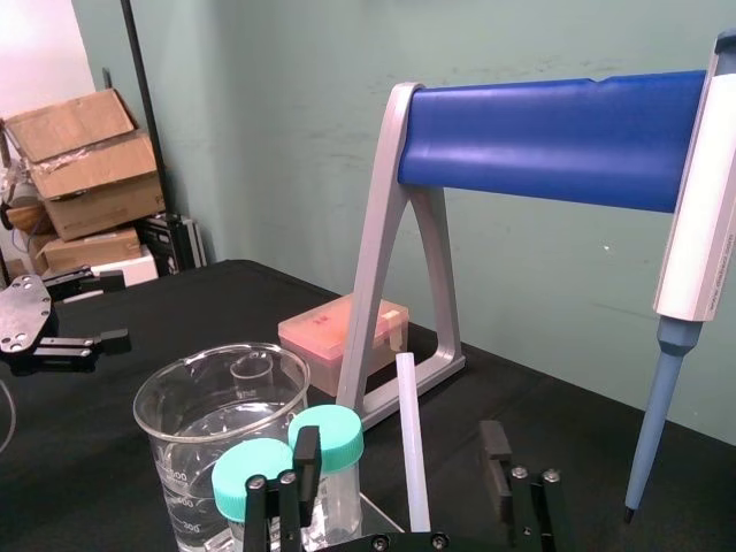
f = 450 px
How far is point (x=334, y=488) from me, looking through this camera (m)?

0.204

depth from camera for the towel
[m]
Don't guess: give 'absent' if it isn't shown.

absent

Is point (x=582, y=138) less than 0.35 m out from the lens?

Yes.

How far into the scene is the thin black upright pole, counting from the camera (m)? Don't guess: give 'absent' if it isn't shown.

1.058

